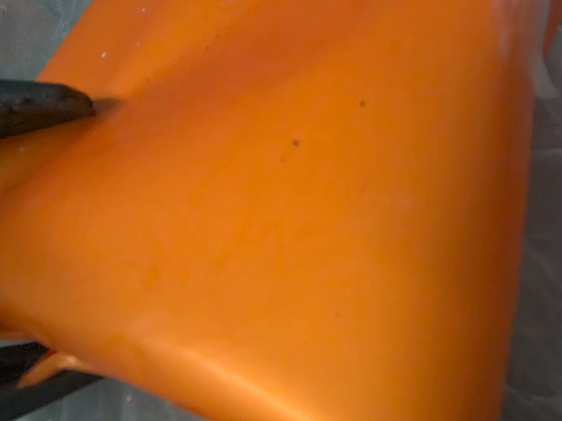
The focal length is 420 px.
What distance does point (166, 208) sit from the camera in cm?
8.0

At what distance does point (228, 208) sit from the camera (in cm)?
7.5

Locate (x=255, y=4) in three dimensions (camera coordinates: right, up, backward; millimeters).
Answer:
(-5, 47, -106)

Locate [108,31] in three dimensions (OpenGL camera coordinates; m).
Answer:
(-0.050, 0.050, -0.131)

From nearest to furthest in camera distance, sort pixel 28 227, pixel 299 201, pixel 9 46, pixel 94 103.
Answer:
pixel 299 201, pixel 28 227, pixel 94 103, pixel 9 46

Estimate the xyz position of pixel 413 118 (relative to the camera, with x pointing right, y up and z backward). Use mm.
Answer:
(23, 15, -71)

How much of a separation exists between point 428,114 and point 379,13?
26mm

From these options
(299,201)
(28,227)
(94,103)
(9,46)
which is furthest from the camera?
(9,46)

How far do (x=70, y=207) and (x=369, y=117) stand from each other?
0.203ft

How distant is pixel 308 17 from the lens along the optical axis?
94mm

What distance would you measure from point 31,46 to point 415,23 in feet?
1.189

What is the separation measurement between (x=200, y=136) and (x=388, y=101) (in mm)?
37

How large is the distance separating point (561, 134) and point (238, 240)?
0.124 m

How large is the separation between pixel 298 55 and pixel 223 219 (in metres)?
0.037

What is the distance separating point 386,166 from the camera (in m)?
0.069

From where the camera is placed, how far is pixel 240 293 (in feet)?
0.220

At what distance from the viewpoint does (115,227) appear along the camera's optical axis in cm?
8.3

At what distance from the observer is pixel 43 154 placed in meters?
0.108

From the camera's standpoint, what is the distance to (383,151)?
7.0 cm

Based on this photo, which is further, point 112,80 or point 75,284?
point 112,80

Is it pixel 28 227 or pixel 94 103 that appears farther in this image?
pixel 94 103

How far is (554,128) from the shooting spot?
5.46 inches

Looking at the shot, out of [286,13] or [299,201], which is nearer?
[299,201]
